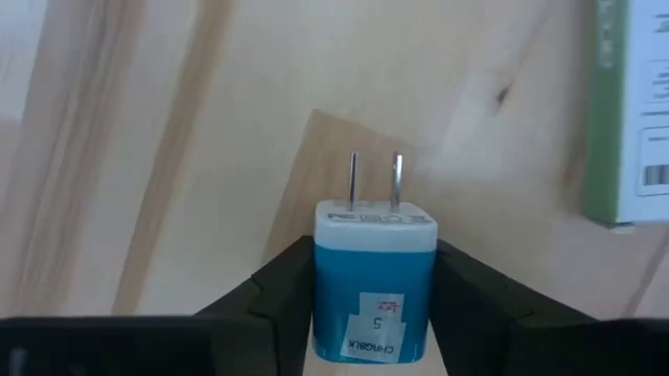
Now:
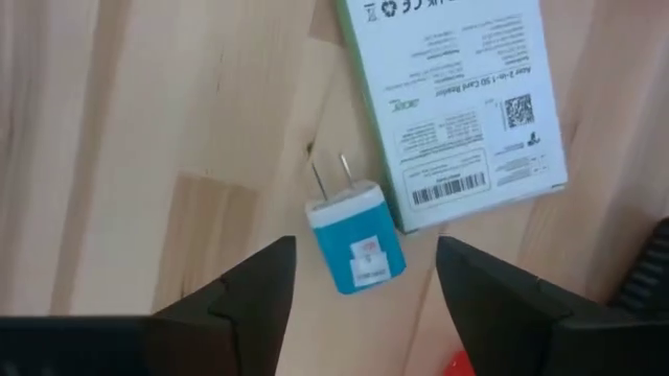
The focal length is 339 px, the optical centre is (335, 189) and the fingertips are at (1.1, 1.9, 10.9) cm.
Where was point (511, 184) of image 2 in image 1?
out of view
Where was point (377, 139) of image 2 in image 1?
[618, 76]
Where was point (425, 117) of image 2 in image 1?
out of view
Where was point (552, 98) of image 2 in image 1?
out of view
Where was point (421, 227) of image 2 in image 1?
[641, 221]
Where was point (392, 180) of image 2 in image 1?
[621, 139]
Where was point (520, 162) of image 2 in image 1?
out of view
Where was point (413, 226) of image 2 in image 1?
[627, 217]
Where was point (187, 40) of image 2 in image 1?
out of view
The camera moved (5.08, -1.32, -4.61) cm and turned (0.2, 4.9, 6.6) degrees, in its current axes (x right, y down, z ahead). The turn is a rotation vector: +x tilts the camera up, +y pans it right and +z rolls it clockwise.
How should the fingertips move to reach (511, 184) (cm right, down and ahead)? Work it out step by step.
Same point in image 1: out of view, so can't triangulate
Depth ≈ 15.7 cm
Right of the camera = (x − centre x) × depth / focal length = (511 − 335) × 15.7 / 339 = 8.2 cm
Down from the camera = (y − centre y) × depth / focal length = (184 − 189) × 15.7 / 339 = -0.2 cm
From the fingertips = (right, down, depth) − fingertips = (8.2, -0.2, 15.7) − (1.1, 1.9, 10.9) = (7.1, -2.1, 4.8) cm
Between the fingers? no
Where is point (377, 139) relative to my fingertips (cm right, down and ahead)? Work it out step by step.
Same point in image 1: (618, 76)
Lens distortion: small
Corrected for the turn = (618, 76) rotated by (-0.2, -4.9, -6.6) degrees = (558, 56)
Shift in x = 558 − 377 = 181 px
Pixels from centre = 558 − 335 = 223 px
Depth = (focal length × move right − pixels from centre × move ahead) / shift = (339 × 5.08 − 223 × (-4.61)) / 181 = (1722.12 − (-1028.03)) / 181 = 2750.15 / 181 = 15.2 cm
Right of the camera = (x − centre x) × depth / focal length = (377 − 335) × 15.2 / 339 = 1.9 cm
Down from the camera = (y − centre y) × depth / focal length = (139 − 189) × 15.2 / 339 = -2.2 cm
From the fingertips = (right, down, depth) − fingertips = (1.9, -2.2, 15.2) − (1.1, 1.9, 10.9) = (0.8, -4.1, 4.3) cm
Between the fingers? no
